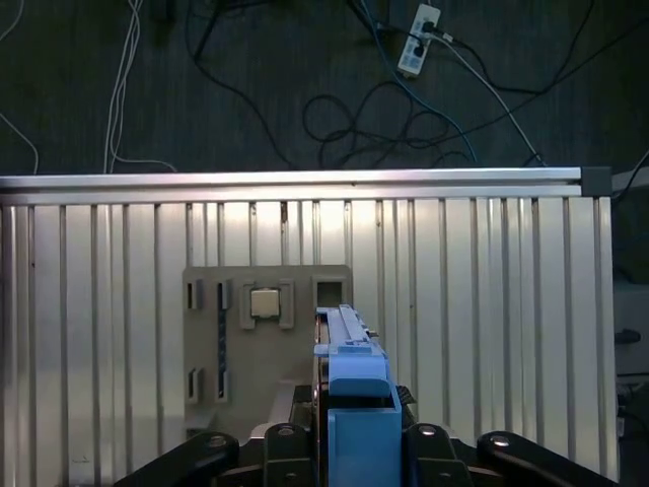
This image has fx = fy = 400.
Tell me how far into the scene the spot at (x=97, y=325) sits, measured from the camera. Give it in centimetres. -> 50.1 cm
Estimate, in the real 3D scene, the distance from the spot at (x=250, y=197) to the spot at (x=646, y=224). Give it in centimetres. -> 147.4 cm
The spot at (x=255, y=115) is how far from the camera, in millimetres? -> 1352 mm
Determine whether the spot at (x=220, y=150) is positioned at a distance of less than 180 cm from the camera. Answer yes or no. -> yes
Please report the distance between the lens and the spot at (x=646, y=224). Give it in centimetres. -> 136.2 cm
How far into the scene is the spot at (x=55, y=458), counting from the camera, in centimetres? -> 49.6 cm
